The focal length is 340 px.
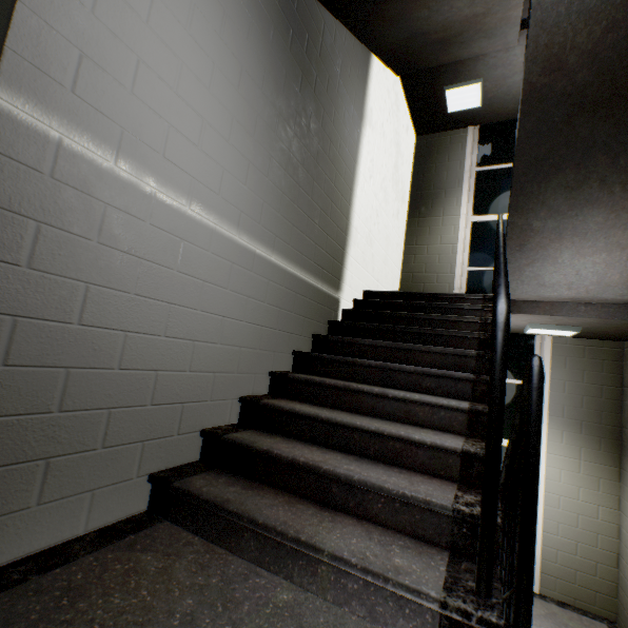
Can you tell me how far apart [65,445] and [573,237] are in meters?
3.59

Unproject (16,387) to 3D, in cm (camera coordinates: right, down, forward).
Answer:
(-101, 25, 114)

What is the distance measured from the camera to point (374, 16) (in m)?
3.11

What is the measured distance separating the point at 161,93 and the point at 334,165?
1.97 metres

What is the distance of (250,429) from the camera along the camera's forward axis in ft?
6.81

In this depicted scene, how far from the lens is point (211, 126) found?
1.84 meters

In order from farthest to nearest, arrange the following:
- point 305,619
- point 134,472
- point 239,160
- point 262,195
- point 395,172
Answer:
1. point 395,172
2. point 262,195
3. point 239,160
4. point 134,472
5. point 305,619

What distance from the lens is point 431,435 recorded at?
5.73 feet

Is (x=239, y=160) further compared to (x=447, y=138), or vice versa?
(x=447, y=138)

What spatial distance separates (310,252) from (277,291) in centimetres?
60

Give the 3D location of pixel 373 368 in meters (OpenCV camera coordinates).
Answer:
(0.44, 0.40, 2.48)

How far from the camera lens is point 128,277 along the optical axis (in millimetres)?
1474

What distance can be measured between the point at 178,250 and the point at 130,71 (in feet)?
2.50

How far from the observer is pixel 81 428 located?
1.34 m

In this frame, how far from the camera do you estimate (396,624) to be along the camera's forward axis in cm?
109

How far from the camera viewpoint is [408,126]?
18.8 feet

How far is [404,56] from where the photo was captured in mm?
4157

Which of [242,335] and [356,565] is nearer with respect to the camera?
[356,565]

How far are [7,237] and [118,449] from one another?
3.09ft

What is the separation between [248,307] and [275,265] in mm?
431

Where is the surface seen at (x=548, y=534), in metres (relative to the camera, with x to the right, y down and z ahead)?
(3.07, 2.89, 4.42)

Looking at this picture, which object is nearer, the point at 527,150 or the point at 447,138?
the point at 527,150

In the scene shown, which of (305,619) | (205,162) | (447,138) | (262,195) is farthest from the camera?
(447,138)
